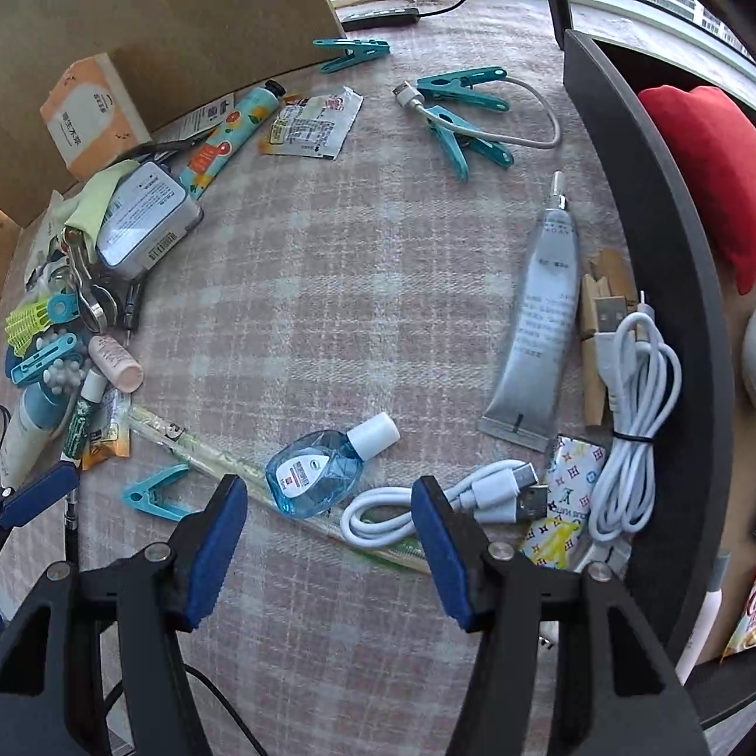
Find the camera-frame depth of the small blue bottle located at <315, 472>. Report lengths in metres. 0.13 metres
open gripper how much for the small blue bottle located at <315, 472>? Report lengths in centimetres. 3 centimetres
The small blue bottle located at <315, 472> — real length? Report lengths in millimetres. 54 millimetres
